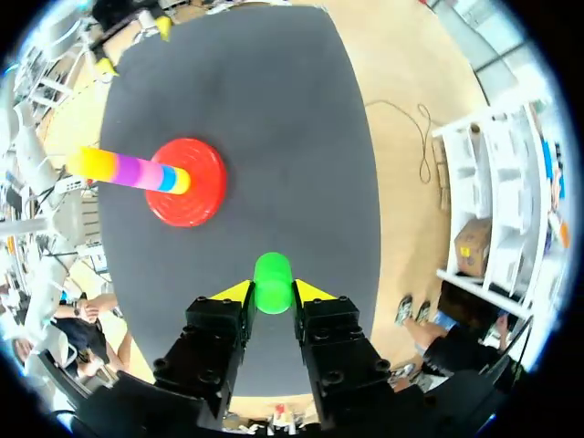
From the lens, the point at [142, 83] is about 31.8cm away.
The distance from the point at [142, 83] to the point at [173, 261] is 46.1cm.
In this photo, of the point at [401, 101] and the point at [213, 162], the more distant one is the point at [401, 101].
The distance between the camera and the point at [217, 176] comes out to 32.3cm.
